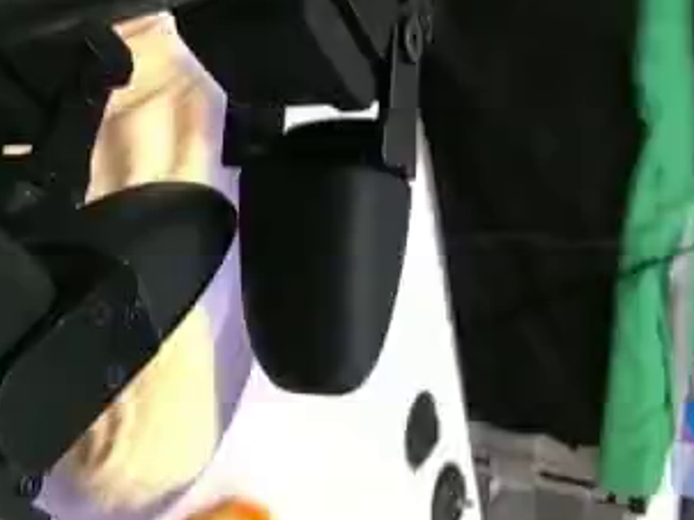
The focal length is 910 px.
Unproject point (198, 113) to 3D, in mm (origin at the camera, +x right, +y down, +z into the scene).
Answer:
(-64, -63, 382)

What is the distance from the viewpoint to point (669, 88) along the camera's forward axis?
907 mm

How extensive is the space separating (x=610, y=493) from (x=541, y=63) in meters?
0.501

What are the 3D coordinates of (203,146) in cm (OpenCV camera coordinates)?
(-6.2, -5.0, 38.7)

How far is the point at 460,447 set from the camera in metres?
0.736

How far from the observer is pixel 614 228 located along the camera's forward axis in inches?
35.84

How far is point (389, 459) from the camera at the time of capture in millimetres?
621

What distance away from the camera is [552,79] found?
34.41 inches

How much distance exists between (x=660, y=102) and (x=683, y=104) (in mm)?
105

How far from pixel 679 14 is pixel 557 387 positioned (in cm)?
41.1

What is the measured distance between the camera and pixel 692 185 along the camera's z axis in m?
1.077

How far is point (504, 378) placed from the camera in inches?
40.28

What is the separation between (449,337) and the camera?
703 millimetres

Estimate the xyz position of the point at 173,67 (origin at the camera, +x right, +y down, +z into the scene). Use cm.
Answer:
(-7.1, -7.9, 36.2)

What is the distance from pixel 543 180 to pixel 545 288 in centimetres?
11.9

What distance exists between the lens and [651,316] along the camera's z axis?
954 mm
